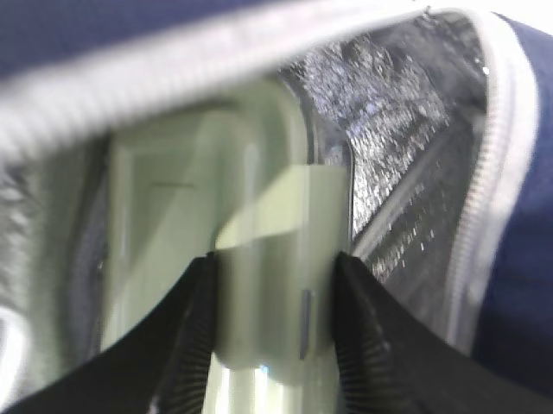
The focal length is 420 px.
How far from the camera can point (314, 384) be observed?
10.1 cm

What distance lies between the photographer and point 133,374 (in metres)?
0.065

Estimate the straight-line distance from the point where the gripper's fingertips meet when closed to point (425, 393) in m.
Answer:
0.065

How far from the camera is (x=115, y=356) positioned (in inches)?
2.78

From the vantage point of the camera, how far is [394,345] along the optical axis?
0.074m

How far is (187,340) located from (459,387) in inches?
1.79

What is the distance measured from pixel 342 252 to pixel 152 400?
0.228ft

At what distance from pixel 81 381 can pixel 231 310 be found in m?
0.045

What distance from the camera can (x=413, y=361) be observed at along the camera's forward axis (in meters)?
0.069

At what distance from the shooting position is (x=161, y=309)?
8.7cm

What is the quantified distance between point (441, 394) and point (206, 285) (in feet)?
0.178

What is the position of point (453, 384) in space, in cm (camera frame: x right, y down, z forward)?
(2.5, 2.8, 6.2)

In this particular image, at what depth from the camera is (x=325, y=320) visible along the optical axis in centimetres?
10.7

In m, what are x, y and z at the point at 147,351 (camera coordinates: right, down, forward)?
(-0.022, 0.027, 0.072)

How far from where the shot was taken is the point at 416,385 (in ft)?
0.203

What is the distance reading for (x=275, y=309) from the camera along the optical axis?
9.9cm

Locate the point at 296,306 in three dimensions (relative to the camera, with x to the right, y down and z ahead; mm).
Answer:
(4, 27, 98)

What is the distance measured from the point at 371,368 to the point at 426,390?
0.052 ft
